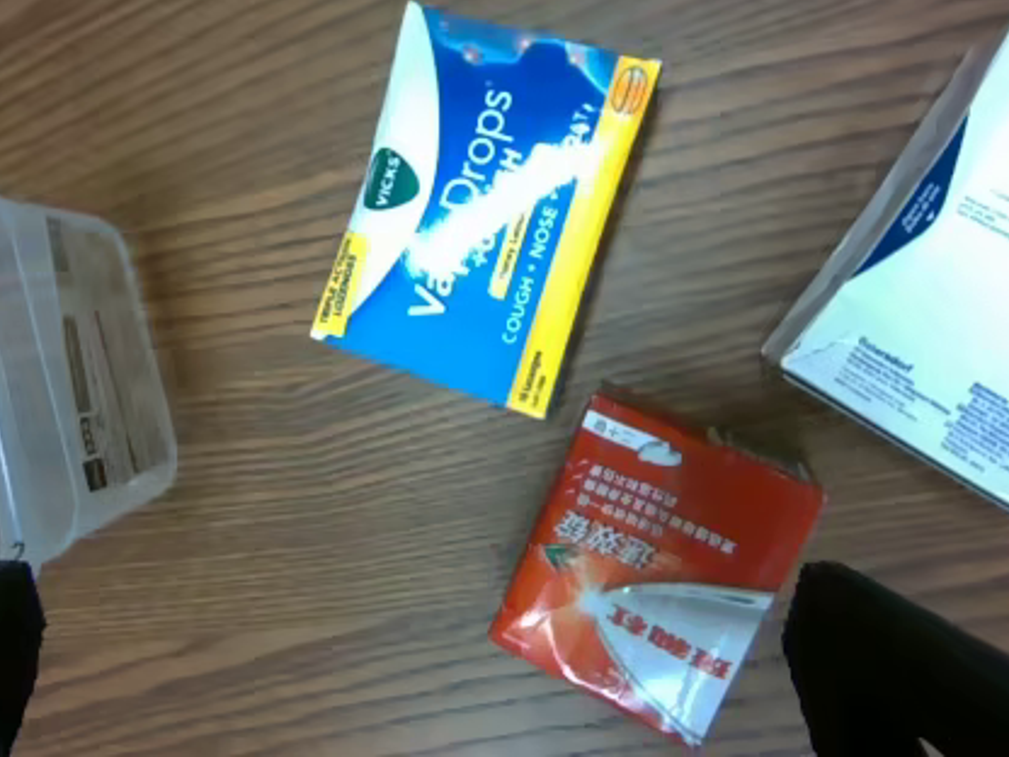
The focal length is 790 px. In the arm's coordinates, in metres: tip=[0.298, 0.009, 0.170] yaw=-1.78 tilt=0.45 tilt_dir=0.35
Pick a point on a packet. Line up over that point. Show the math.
Packet: at (677, 518)
Going straight down, the gripper lands at: (529, 407)
Offset right in the picture ~ 0.044 m
Offset up in the picture ~ -0.029 m
Picture right, in the arm's axes = (cos(yaw), sin(yaw)) = (cos(-1.78), sin(-1.78)) = (-0.208, -0.978)
Picture up, in the arm's axes = (-sin(yaw), cos(yaw)) = (0.978, -0.208)
Move = offset right * picture right + offset up * picture up = 0.044 * (-0.208, -0.978) + (-0.029) * (0.978, -0.208) = (-0.038, -0.037) m
Goal = tip + move = (0.298, 0.009) + (-0.038, -0.037) = (0.260, -0.028) m
Distance to move = sqrt((-0.038)**2 + (-0.037)**2) = 0.053 m
Lined up to begin with (within 0.02 m)? 0.053 >= 0.02, so no
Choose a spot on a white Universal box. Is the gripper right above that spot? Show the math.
White Universal box: at (983, 328)
Going straight down, the gripper lands at: (529, 407)
Offset right in the picture ~ 0.118 m
Offset up in the picture ~ 0.028 m
Picture right, in the arm's axes = (cos(yaw), sin(yaw)) = (cos(-1.78), sin(-1.78)) = (-0.208, -0.978)
Picture up, in the arm's axes = (-sin(yaw), cos(yaw)) = (0.978, -0.208)
Move = offset right * picture right + offset up * picture up = 0.118 * (-0.208, -0.978) + 0.028 * (0.978, -0.208) = (0.003, -0.121) m
Goal = tip + move = (0.298, 0.009) + (0.003, -0.121) = (0.301, -0.112) m
Distance to move = sqrt(0.003**2 + (-0.121)**2) = 0.121 m
Lined up (within 0.02 m)? 0.121 >= 0.02, so no
